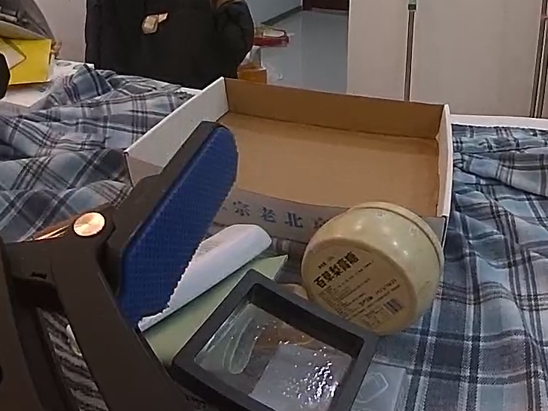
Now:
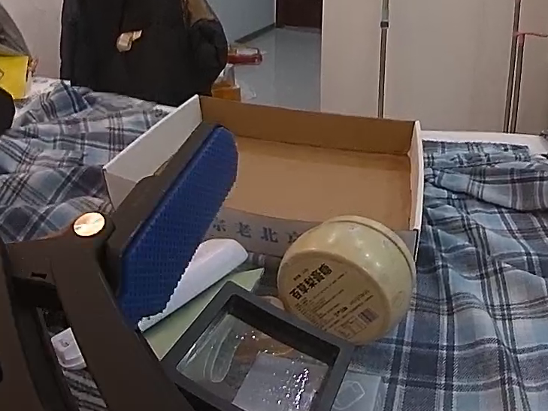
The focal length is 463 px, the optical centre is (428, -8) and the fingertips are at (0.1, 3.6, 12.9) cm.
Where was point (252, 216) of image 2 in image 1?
[276, 201]
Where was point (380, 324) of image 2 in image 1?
[406, 314]
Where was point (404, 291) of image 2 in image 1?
[430, 281]
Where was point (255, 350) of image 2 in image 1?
[276, 340]
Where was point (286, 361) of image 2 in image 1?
[308, 351]
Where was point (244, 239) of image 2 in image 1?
[268, 224]
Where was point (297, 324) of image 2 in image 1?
[320, 315]
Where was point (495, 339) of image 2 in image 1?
[522, 331]
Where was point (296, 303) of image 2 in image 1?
[320, 292]
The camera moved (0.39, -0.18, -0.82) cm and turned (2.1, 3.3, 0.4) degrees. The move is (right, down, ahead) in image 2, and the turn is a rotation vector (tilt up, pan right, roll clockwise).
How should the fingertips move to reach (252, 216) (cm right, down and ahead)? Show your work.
In image 1: (276, 201)
Lens distortion: too large to triangulate
Depth ≈ 26.4 cm
Right of the camera ≈ -11.6 cm
Down from the camera ≈ 14.8 cm
Offset = (right, down, depth) - fingertips = (-11.6, 14.8, 26.4) - (0.1, 3.6, 12.9) = (-11.7, 11.2, 13.5) cm
Is that point where the fingertips would close? no
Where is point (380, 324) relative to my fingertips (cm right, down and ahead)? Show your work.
In image 1: (406, 314)
Lens distortion: too large to triangulate
Depth ≈ 19.2 cm
Right of the camera ≈ -2.4 cm
Down from the camera ≈ 17.0 cm
Offset = (right, down, depth) - fingertips = (-2.4, 17.0, 19.2) - (0.1, 3.6, 12.9) = (-2.5, 13.4, 6.3) cm
Is that point where the fingertips would close? no
